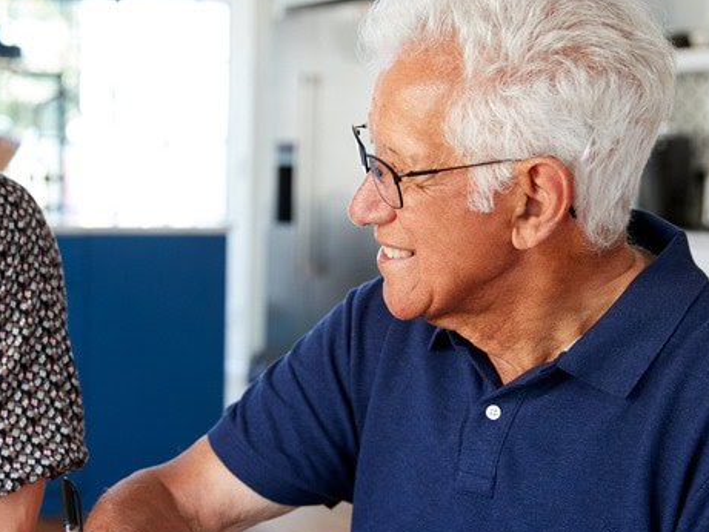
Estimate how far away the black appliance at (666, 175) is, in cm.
501.6
